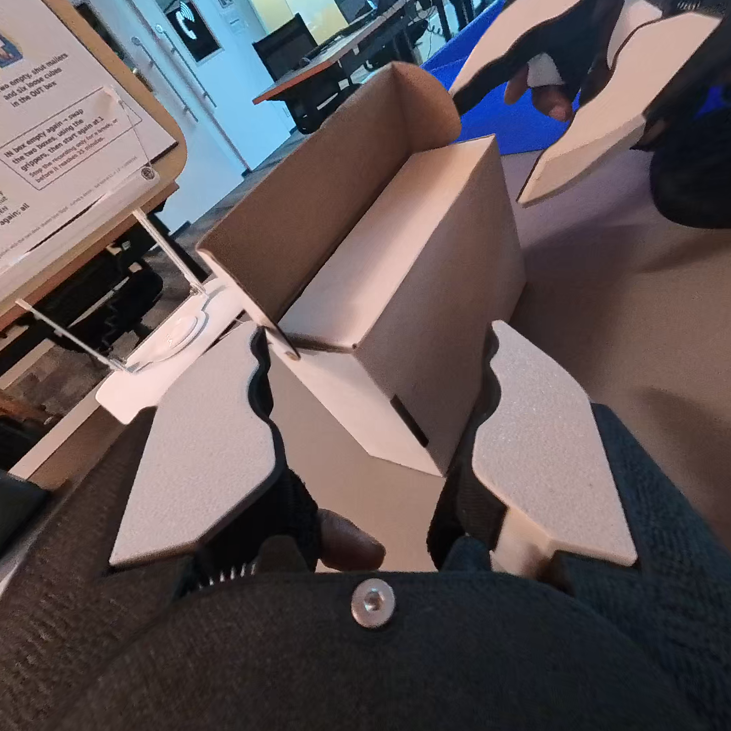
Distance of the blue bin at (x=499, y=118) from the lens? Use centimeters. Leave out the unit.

35.9

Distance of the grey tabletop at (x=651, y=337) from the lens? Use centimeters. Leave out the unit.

19.0

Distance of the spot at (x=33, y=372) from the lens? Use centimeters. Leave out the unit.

340.2

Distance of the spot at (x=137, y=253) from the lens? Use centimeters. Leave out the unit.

150.1

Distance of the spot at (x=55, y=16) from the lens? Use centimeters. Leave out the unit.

34.6

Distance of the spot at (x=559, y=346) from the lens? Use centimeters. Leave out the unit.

21.4

